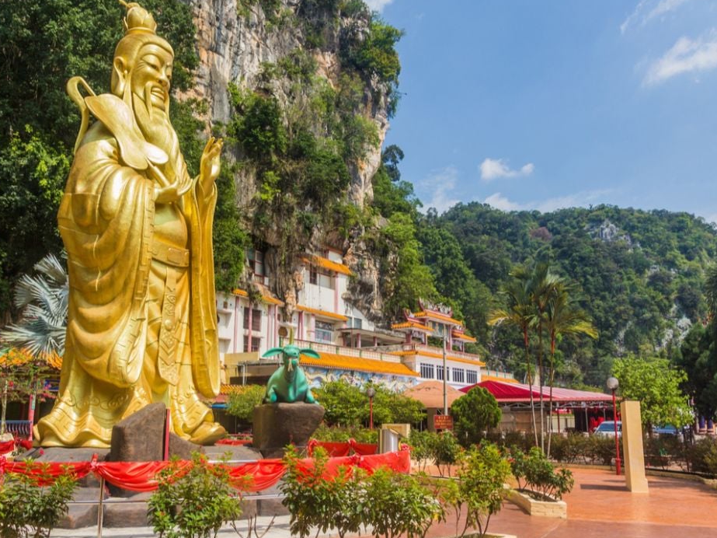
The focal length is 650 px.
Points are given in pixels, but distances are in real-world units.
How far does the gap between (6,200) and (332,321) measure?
23449 mm

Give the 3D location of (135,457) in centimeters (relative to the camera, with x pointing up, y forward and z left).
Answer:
(-232, 781, 274)

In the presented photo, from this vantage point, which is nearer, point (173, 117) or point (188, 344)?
point (188, 344)

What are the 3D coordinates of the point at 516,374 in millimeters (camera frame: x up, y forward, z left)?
(-9907, 61560, -14851)

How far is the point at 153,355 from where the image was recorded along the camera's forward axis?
9.92m

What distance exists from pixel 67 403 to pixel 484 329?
180ft

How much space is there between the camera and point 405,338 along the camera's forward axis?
45.2m

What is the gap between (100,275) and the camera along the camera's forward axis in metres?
9.23

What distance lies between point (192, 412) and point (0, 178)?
16.2 meters

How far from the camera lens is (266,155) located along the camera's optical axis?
3723 centimetres

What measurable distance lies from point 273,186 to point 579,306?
149 ft

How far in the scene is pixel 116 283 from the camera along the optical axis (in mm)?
9252

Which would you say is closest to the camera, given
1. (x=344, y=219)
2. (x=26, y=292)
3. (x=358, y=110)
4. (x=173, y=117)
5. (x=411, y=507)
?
(x=411, y=507)

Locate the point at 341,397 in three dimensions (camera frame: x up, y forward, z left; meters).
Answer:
(-4.69, 23.55, 0.63)

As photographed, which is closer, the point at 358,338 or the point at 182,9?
the point at 182,9

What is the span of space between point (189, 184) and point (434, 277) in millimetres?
48843

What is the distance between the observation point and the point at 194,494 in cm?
541

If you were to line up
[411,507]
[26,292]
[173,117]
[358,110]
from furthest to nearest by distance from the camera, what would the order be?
1. [358,110]
2. [173,117]
3. [26,292]
4. [411,507]

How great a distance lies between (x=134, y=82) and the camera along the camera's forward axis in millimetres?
10626

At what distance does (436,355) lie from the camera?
39.8 metres

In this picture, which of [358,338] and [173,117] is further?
[358,338]

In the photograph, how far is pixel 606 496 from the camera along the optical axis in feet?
42.2

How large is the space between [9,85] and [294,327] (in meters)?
20.2
